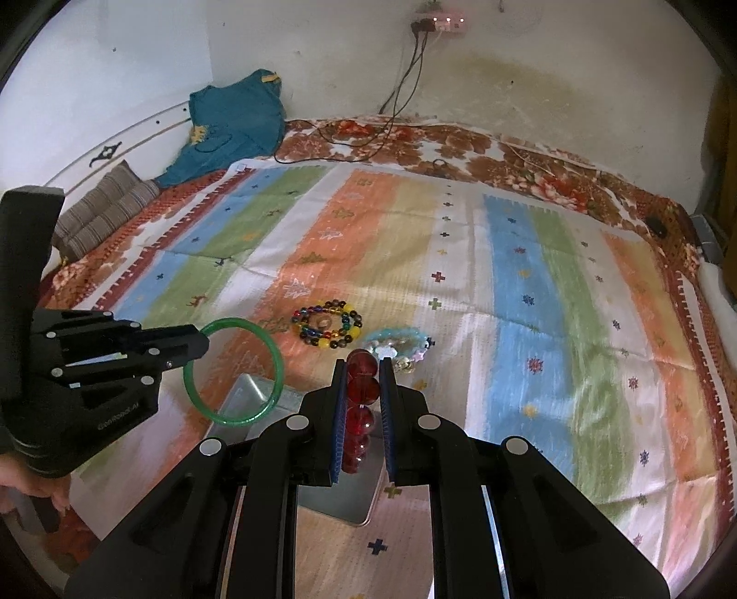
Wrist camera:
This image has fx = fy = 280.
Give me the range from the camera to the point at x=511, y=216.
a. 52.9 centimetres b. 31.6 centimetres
a.
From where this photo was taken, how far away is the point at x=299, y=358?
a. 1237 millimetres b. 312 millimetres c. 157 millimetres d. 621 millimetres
b.
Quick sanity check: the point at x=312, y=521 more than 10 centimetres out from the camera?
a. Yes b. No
a.
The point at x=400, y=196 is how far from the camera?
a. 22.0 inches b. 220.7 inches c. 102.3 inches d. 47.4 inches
a.
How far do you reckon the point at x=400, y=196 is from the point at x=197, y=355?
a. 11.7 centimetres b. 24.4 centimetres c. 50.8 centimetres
c.
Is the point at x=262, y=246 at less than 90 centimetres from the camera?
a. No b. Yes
b.
